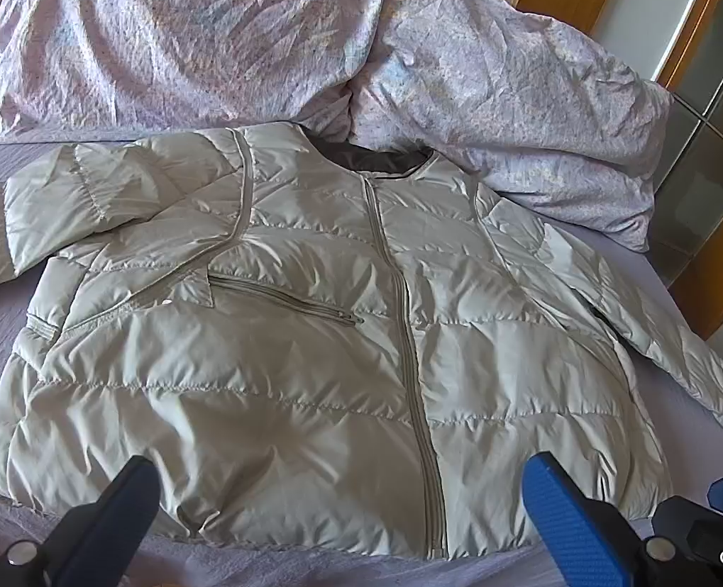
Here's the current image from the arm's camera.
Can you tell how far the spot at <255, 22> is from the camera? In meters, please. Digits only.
0.509
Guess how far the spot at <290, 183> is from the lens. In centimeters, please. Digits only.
49.6
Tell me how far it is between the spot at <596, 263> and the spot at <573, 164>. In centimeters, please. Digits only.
20.5
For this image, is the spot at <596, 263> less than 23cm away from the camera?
No.
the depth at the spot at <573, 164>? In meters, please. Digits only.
0.656
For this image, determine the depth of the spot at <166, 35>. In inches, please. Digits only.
18.5
